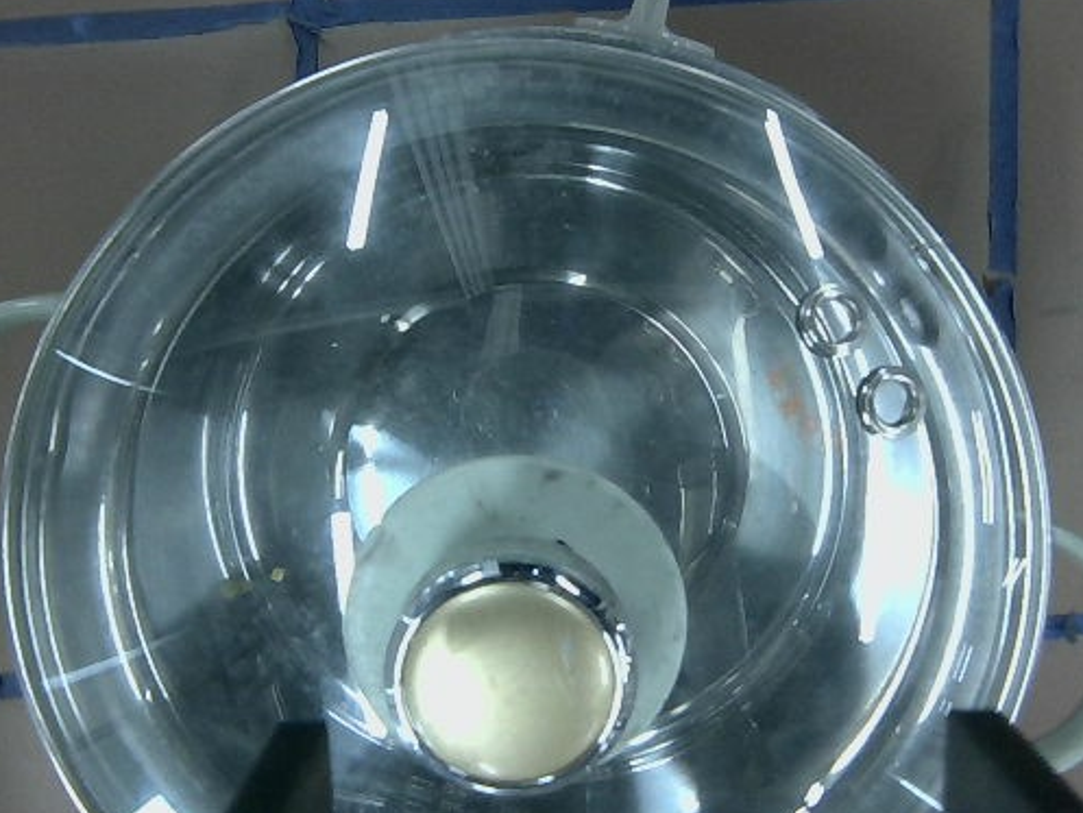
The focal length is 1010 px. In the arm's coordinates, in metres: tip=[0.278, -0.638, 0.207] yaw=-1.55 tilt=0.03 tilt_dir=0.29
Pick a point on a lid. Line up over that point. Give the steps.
Lid: pixel (515, 495)
Going straight down, the gripper lands at: (624, 693)
Gap right in the picture ≈ -0.020 m
Gap up in the picture ≈ 0.030 m
Picture right, in the arm's axes = (cos(yaw), sin(yaw)) = (cos(-1.55), sin(-1.55)) = (0.021, -1.000)
Picture up, in the arm's axes = (-sin(yaw), cos(yaw)) = (1.000, 0.021)
Move = gap right × picture right + gap up × picture up = -0.020 × (0.021, -1.000) + 0.030 × (1.000, 0.021) = (0.030, 0.021) m
Goal = tip + move = (0.278, -0.638) + (0.030, 0.021) = (0.308, -0.617) m
Distance to move = √(0.030² + 0.021²) = 0.037 m
Lined up before moving (within 0.02 m)? 0.037 ≥ 0.02, so no
